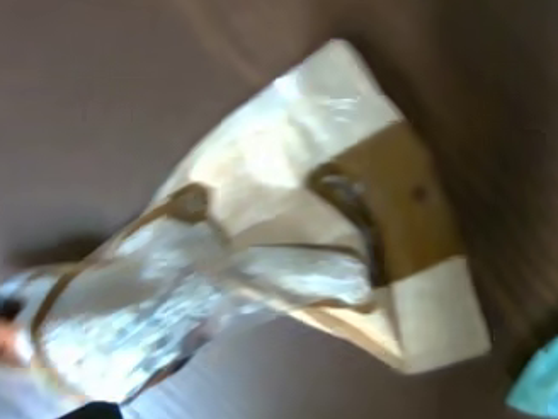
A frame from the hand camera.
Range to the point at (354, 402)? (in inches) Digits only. 11.4
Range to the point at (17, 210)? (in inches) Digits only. 11.0
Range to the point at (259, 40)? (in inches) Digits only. 11.1
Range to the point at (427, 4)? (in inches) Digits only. 11.2
